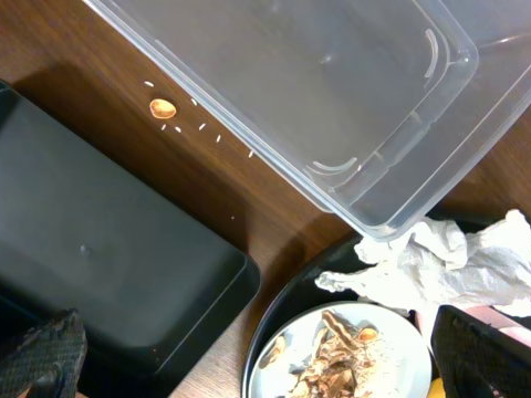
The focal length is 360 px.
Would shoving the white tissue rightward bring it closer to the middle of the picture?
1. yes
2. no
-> 2
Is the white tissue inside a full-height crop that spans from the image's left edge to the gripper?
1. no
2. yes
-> 1
